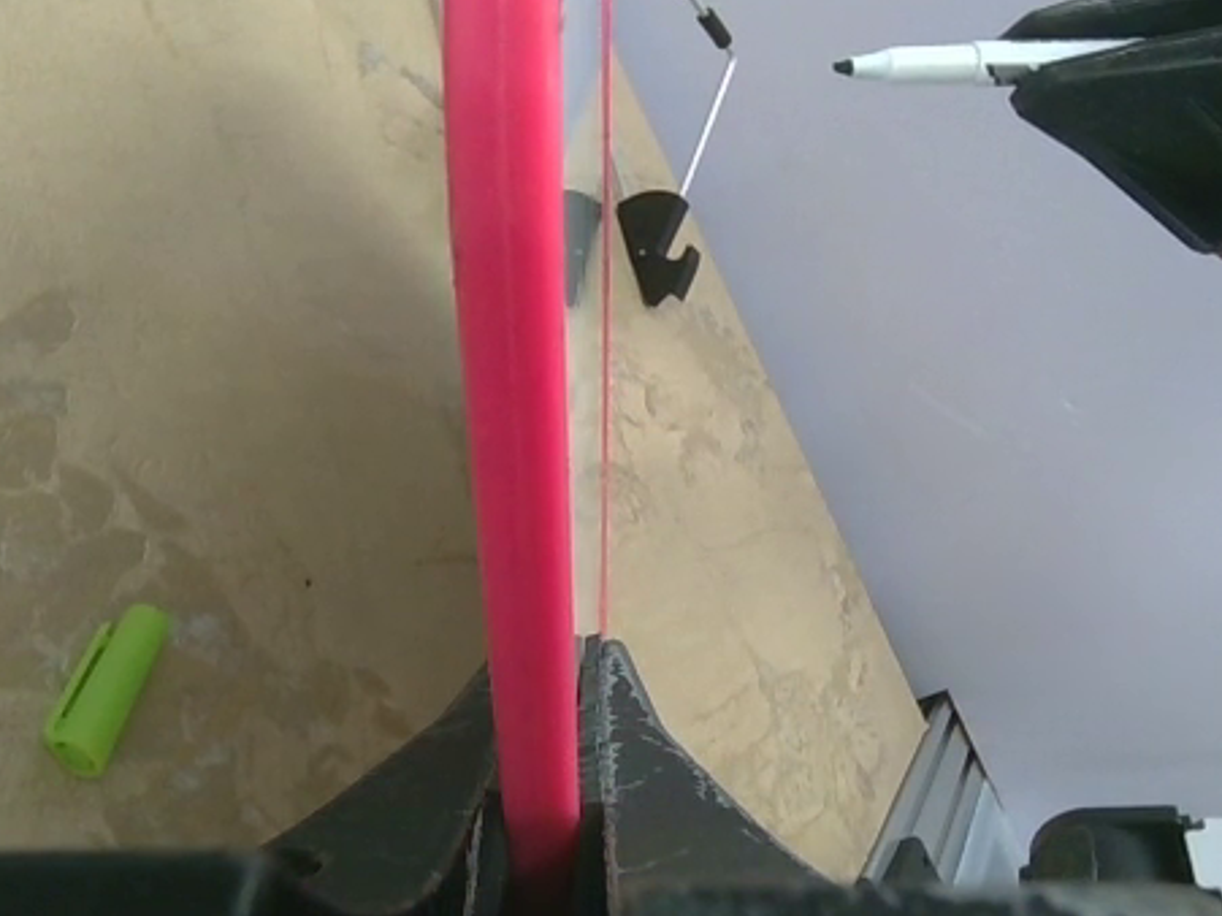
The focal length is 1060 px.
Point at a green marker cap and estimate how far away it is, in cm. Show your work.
Location: (85, 724)
Endpoints: (65, 766), (145, 606)
Apparent span = sqrt((145 - 65)^2 + (766 - 606)^2) = 179 px
Physical span ≈ 4.2 cm
Depth = focal length * physical span / apparent span = 1060 * 4.2 / 179 = 24.9 cm
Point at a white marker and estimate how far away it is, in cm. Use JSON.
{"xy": [982, 60], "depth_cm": 23.7}
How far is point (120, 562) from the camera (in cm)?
26.2
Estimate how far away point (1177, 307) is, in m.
0.667
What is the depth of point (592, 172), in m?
0.610
